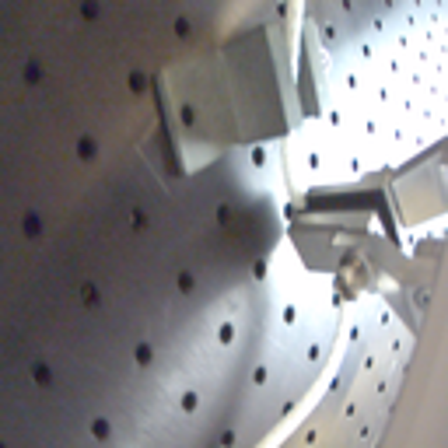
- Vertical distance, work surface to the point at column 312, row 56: 28 mm
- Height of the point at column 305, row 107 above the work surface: 20 mm
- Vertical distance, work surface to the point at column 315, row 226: 32 mm
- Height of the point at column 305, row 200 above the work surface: 17 mm
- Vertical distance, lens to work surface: 113 mm
